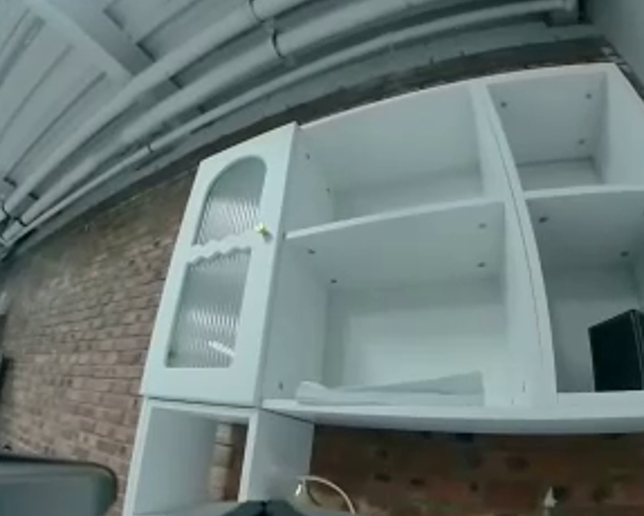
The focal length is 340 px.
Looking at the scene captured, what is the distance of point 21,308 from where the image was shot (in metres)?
1.994

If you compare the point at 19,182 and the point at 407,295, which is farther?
the point at 19,182

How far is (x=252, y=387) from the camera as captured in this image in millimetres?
490

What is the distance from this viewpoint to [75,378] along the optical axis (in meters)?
1.249

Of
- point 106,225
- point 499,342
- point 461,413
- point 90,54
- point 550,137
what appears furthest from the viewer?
point 106,225

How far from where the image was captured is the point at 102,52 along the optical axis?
1.361 m

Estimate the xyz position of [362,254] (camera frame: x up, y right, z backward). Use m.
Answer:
(0.008, 0.079, -0.678)

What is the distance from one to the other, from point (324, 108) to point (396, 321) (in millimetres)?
1000

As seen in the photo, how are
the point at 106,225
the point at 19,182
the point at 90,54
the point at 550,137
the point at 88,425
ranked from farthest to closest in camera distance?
1. the point at 19,182
2. the point at 106,225
3. the point at 90,54
4. the point at 88,425
5. the point at 550,137

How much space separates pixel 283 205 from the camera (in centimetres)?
68.4

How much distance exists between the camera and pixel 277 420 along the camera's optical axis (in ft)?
1.731

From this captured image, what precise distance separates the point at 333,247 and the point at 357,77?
1.025 meters

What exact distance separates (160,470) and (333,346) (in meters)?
0.471

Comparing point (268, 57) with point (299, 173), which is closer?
point (299, 173)

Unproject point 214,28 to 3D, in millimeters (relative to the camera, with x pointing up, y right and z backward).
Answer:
(873, -364, -1156)

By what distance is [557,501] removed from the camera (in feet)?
1.549

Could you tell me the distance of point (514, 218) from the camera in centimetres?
49.5

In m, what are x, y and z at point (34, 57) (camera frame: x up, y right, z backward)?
(1.274, -1.564, -1.482)

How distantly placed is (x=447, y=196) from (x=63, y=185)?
2.221m

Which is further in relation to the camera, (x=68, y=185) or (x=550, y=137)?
(x=68, y=185)

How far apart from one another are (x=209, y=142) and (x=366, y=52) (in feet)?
2.852

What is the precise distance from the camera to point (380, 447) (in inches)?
25.62

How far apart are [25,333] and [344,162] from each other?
2355mm
